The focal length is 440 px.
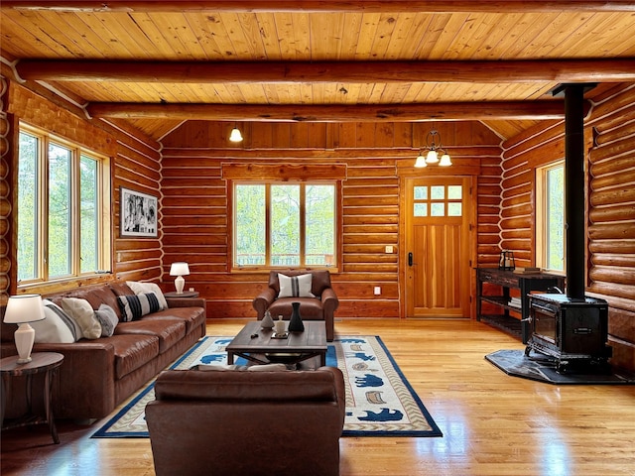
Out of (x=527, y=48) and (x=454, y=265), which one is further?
(x=454, y=265)

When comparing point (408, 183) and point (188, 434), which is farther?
point (408, 183)

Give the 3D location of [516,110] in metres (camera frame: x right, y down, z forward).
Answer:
(2.49, -1.59, 5.49)

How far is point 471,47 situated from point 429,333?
12.9 feet

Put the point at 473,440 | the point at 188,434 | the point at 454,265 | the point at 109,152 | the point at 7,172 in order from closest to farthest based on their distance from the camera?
the point at 188,434, the point at 473,440, the point at 7,172, the point at 109,152, the point at 454,265

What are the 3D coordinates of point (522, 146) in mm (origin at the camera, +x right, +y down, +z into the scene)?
(3176, -1423, 6809)

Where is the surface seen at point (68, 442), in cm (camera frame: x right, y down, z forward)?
(-168, 138, 296)

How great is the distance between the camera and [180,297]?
20.0ft

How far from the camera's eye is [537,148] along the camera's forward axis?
20.8ft

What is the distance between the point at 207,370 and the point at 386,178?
593cm

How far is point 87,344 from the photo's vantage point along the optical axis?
132 inches

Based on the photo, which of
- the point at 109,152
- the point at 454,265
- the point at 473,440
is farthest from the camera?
the point at 454,265

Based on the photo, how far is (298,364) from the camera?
13.1 feet

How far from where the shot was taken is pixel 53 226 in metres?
4.70

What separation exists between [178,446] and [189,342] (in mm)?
3440

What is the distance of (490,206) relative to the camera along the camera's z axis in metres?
7.55

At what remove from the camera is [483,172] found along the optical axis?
7504 millimetres

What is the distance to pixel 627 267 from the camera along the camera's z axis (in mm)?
4453

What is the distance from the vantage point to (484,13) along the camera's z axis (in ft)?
10.5

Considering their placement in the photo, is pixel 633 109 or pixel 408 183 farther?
pixel 408 183

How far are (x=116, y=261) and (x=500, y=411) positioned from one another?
4.84 metres

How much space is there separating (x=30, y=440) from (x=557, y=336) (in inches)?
181

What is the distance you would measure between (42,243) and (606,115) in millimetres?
6120
